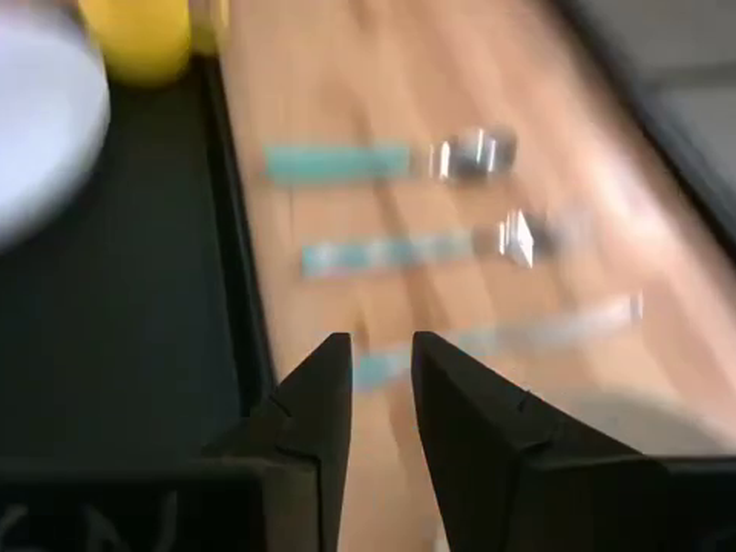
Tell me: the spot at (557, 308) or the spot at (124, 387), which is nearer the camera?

The spot at (124, 387).

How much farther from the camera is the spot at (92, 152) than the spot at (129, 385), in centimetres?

7.4 cm.

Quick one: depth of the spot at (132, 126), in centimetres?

37.9 cm.

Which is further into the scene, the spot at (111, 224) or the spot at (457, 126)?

The spot at (457, 126).

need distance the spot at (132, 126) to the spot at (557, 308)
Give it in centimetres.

34.1 cm.

